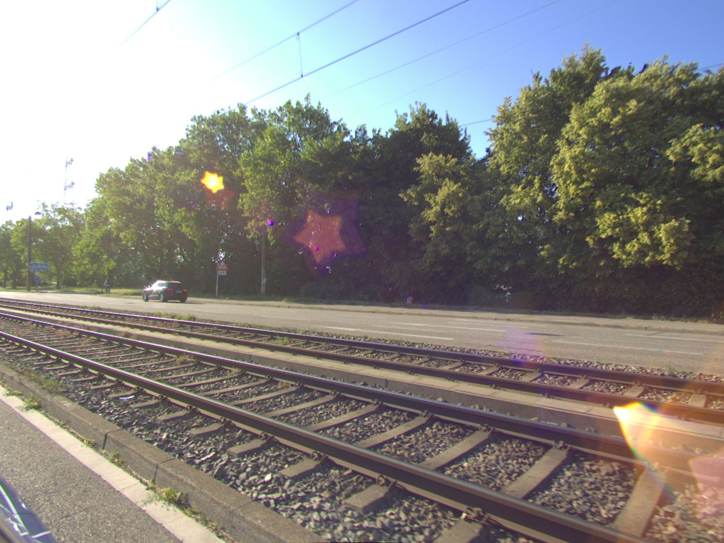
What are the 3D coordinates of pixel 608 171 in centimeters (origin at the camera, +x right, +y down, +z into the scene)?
(1043, -412, 1909)

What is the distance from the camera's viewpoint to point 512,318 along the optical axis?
2024cm

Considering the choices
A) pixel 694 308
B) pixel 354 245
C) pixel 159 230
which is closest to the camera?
pixel 694 308

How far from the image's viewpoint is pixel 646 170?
70.9ft

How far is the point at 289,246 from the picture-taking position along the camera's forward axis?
132ft

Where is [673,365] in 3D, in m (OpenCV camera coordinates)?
(5.54, 1.63, 8.03)

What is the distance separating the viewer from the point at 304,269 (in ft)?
120

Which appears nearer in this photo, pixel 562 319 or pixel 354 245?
pixel 562 319

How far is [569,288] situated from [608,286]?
6.52 ft

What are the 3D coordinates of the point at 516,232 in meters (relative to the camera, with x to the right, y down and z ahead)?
(7.19, -1.75, 20.97)

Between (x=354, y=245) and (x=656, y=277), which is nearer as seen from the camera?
(x=656, y=277)

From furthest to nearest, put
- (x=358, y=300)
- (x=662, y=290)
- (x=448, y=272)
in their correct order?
1. (x=358, y=300)
2. (x=448, y=272)
3. (x=662, y=290)

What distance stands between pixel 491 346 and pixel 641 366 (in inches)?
123

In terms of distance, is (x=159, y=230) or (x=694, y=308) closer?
(x=694, y=308)

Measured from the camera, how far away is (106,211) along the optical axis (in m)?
58.2

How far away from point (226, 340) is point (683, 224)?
16394 mm

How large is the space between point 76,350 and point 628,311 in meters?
19.7

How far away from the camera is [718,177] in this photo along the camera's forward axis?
16177 mm

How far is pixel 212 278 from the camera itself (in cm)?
4798

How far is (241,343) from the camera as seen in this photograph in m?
11.1

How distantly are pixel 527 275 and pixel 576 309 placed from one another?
268cm

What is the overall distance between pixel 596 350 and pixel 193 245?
4020 centimetres

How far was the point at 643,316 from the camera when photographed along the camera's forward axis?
18.8 meters
